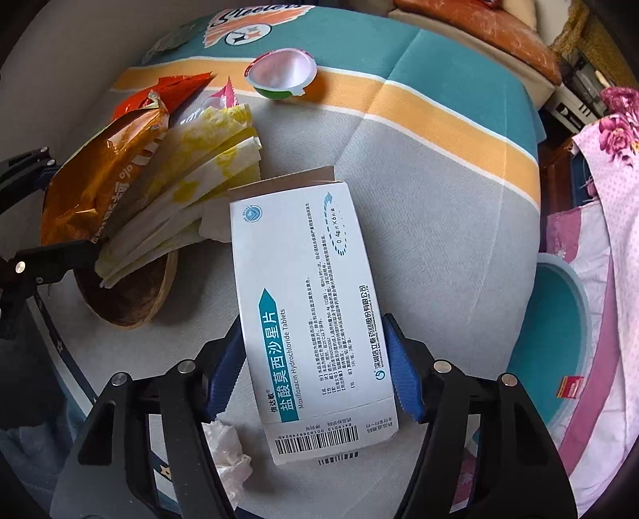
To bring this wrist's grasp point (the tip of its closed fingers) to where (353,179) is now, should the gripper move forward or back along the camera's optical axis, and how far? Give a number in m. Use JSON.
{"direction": "forward", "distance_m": 0.020}

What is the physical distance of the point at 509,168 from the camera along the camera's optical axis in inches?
5.59

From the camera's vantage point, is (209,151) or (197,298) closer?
(209,151)

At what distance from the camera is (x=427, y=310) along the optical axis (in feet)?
0.42

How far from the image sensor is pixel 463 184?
143 millimetres

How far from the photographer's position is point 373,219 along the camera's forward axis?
14.3 cm

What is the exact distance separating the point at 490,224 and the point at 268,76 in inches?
8.27

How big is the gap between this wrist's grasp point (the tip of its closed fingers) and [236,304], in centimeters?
5.0

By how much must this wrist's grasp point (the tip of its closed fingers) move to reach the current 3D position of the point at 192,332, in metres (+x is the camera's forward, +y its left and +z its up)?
(0.009, 0.080, -0.012)

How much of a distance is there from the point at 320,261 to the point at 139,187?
10.7 cm

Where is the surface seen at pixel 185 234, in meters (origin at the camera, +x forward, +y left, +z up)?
(0.123, 0.072, 0.013)

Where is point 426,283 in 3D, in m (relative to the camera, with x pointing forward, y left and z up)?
(0.133, -0.065, -0.015)

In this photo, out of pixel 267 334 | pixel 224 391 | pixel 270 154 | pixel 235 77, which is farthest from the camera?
pixel 235 77

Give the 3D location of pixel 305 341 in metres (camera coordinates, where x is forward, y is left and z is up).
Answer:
(0.097, 0.004, -0.034)

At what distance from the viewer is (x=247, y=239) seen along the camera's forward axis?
0.11m

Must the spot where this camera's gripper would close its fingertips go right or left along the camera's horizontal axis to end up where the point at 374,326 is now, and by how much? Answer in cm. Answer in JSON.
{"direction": "right", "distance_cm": 2.4}

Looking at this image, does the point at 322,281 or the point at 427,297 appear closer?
the point at 322,281

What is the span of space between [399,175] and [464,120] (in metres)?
0.09

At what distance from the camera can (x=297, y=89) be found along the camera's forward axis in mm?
147

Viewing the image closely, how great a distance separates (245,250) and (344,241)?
0.147 feet

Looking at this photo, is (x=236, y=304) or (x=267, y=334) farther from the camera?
(x=236, y=304)

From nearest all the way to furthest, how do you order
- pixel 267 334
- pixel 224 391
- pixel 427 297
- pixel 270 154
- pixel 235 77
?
pixel 224 391
pixel 267 334
pixel 427 297
pixel 270 154
pixel 235 77

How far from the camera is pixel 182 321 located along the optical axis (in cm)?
14.0

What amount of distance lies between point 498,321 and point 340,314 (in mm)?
110

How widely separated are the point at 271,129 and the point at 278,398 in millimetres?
172

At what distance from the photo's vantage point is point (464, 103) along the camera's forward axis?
0.518 feet

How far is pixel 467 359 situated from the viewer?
4.75 inches
